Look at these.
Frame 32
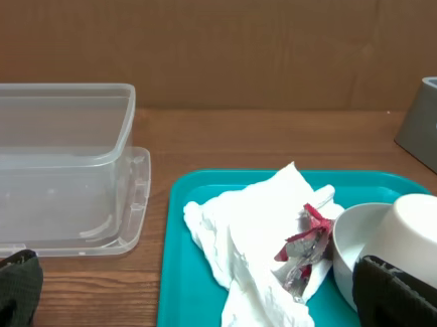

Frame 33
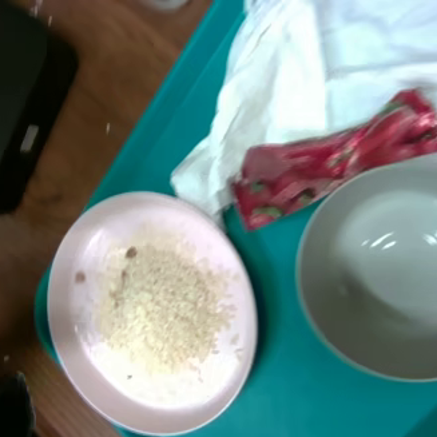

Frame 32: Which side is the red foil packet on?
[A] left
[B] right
[B]

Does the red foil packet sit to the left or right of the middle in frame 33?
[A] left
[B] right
[B]

